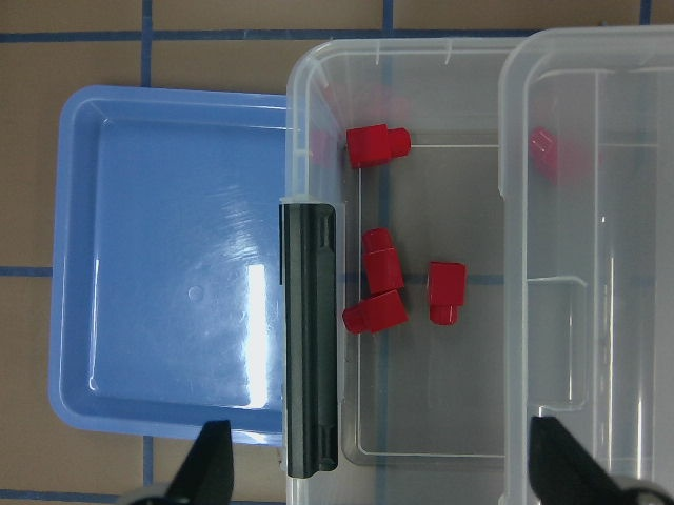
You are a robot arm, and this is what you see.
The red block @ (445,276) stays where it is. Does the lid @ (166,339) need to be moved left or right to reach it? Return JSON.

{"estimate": "right"}

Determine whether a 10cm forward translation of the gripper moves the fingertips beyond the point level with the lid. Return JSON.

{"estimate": false}

